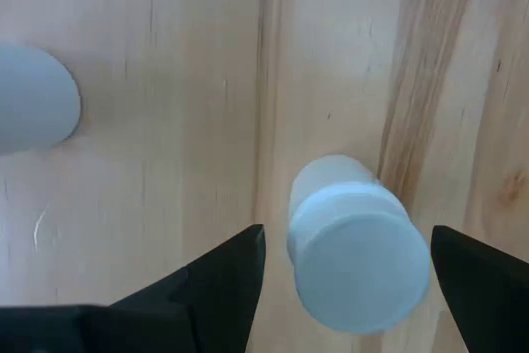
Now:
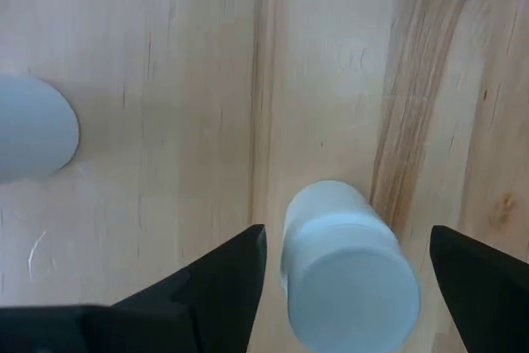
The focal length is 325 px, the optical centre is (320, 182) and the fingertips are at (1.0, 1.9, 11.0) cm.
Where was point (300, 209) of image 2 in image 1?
[305, 186]
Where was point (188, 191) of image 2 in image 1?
[192, 167]
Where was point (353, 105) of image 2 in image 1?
[361, 78]
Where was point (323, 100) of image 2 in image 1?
[330, 72]
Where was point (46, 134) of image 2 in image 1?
[47, 103]
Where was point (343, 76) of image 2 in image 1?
[351, 48]
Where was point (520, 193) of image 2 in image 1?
out of view
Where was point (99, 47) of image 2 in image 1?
[100, 15]
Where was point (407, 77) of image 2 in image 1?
[418, 48]
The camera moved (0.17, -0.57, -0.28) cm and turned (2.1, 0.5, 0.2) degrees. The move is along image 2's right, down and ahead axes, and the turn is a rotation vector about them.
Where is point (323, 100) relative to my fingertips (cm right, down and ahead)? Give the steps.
In image 1: (330, 72)
Lens distortion: small
Without the rotation = (330, 72) rotated by (-2.1, -0.5, -0.2) degrees = (327, 85)
Parallax in y = 85 - 100 = -15 px
Pixels from centre = 85 - 182 = -97 px
Depth = (focal length * move down - pixels from centre * move ahead) / parallax = (325 * (-0.57) - (-97) * (-0.28)) / (-15) = (-185.25 - 27.16) / (-15) = -212.41 / (-15) = 14.2 cm
Right of the camera = (x - centre x) * depth / focal length = (323 - 320) * 14.2 / 325 = 0.1 cm
Down from the camera = (y - centre y) * depth / focal length = (100 - 182) * 14.2 / 325 = -3.6 cm
From the fingertips = (right, down, depth) - fingertips = (0.1, -3.6, 14.2) - (1.0, 1.9, 11.0) = (-0.9, -5.5, 3.2) cm
If I closed now, would that point be between the fingertips? no
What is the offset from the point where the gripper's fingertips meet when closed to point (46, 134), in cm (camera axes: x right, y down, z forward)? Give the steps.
In image 1: (47, 103)
Lens distortion: small
Without the rotation = (47, 103) rotated by (-2.1, -0.5, -0.2) degrees = (44, 116)
Parallax in y = 116 - 134 = -18 px
Pixels from centre = 116 - 182 = -66 px
Depth = (focal length * move down - pixels from centre * move ahead) / parallax = (325 * (-0.57) - (-66) * (-0.28)) / (-18) = (-185.25 - 18.48) / (-18) = -203.73 / (-18) = 11.3 cm
Right of the camera ~ -9.7 cm
Down from the camera ~ -1.7 cm
From the fingertips = (right, down, depth) - fingertips = (-9.7, -1.7, 11.3) - (1.0, 1.9, 11.0) = (-10.7, -3.6, 0.3) cm
If I closed now, would that point be between the fingertips? no
